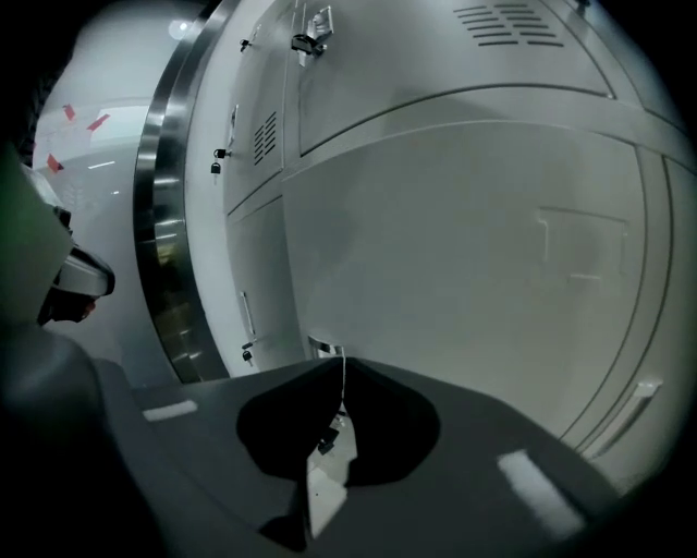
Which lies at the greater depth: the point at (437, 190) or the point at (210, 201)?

The point at (210, 201).

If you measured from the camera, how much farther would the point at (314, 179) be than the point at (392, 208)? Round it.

0.03 m.

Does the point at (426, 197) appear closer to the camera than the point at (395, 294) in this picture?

Yep.

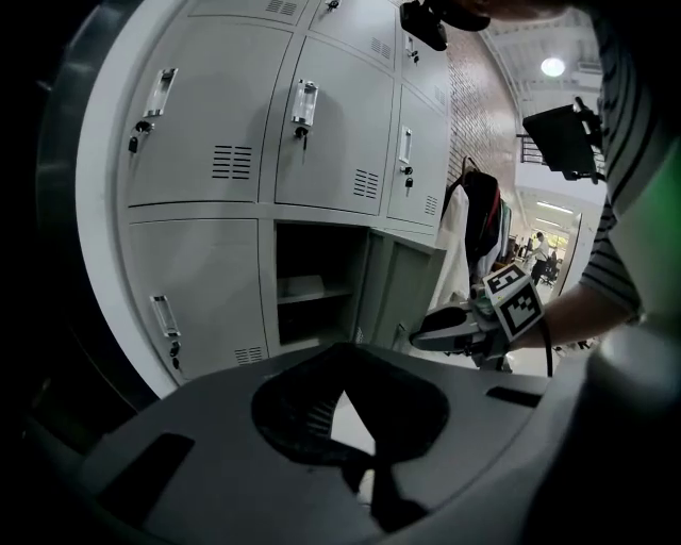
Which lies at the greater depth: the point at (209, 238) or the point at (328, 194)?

The point at (328, 194).

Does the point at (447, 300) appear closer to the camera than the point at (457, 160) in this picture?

Yep.

